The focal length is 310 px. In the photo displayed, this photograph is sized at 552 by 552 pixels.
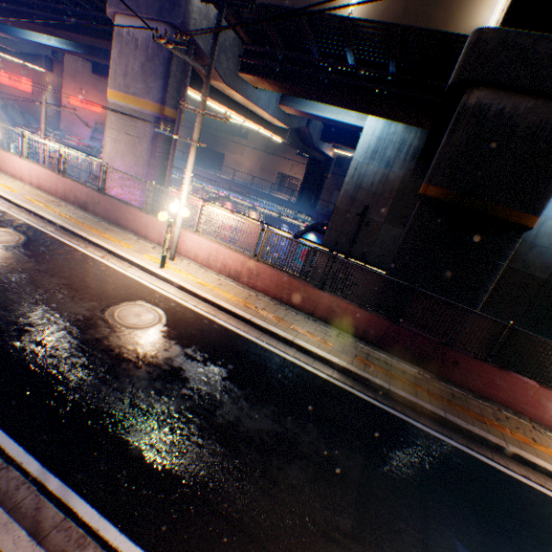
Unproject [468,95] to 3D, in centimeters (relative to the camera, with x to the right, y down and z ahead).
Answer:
(553, -520, 897)

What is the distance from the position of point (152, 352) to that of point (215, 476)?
3068 millimetres

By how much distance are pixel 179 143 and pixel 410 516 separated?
220 feet

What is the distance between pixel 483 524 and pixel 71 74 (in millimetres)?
51297

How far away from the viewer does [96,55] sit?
24839 mm

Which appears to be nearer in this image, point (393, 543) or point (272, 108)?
point (393, 543)

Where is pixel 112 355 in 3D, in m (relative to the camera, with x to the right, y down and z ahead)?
(-3.37, 1.63, 6.21)

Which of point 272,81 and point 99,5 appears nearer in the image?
point 272,81

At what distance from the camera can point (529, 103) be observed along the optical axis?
8434mm

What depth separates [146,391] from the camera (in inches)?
222

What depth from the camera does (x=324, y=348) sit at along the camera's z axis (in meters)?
8.70

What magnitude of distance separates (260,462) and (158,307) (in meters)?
5.03

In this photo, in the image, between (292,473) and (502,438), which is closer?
(292,473)

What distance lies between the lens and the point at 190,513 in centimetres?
402

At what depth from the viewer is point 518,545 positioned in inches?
201

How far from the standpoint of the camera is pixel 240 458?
16.3 ft

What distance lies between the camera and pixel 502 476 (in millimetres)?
6475

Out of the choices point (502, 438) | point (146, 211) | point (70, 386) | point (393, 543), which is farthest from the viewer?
point (146, 211)

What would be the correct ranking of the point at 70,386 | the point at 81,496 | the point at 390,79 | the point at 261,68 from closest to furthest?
the point at 81,496, the point at 70,386, the point at 390,79, the point at 261,68

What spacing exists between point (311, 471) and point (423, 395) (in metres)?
4.32

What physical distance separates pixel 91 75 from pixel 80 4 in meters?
27.5

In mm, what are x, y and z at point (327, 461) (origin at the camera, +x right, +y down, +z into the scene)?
(915, 3319, 5459)

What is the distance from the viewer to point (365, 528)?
4.57 m
